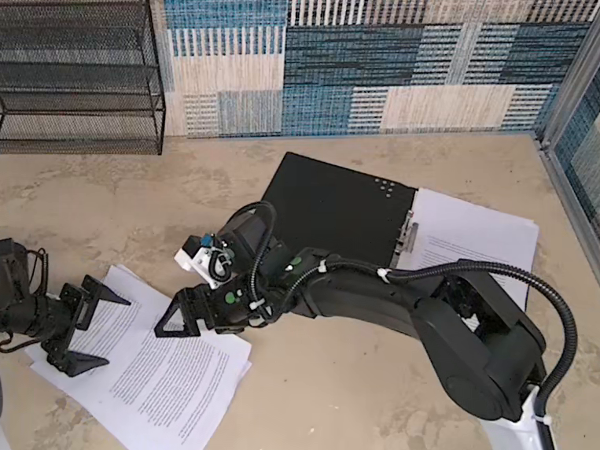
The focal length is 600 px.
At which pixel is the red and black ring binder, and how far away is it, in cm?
(351, 215), 111.4 cm
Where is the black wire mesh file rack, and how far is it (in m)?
(45, 65), 1.129 m
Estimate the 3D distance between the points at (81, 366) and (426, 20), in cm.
82.6
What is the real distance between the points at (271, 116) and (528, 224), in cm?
53.3
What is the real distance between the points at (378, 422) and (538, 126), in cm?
74.9
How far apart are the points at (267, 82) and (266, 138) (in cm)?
13.2
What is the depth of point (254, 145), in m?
1.230
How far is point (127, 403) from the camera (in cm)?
89.1
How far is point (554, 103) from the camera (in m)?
1.209
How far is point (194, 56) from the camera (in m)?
1.121
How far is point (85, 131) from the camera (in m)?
1.242
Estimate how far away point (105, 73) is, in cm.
114.8
